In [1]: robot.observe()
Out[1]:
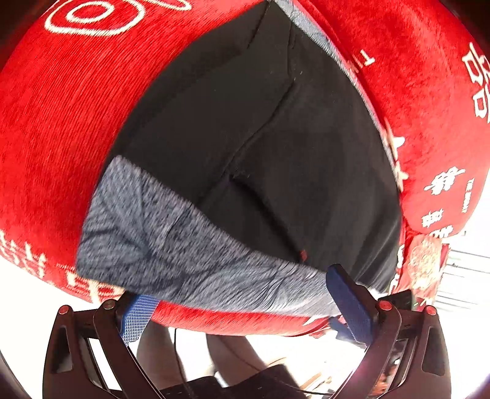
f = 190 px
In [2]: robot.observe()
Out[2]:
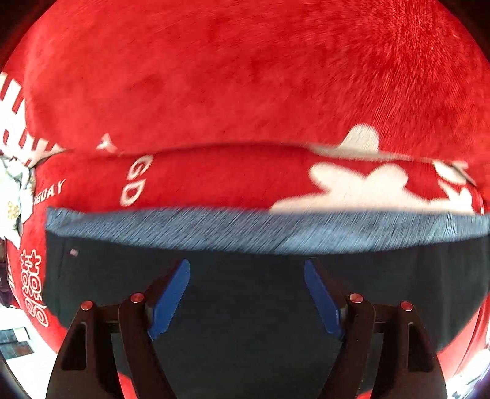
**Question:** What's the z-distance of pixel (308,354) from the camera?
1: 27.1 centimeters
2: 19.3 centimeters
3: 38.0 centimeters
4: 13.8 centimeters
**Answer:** 4

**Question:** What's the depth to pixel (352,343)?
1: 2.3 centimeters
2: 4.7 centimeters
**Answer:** 2

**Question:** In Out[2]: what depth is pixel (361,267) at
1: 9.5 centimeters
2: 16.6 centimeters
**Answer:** 2

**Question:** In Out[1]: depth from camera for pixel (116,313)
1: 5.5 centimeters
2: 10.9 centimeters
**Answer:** 1

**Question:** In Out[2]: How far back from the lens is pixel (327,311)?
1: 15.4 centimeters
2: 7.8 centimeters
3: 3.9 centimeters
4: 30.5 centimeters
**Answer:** 2

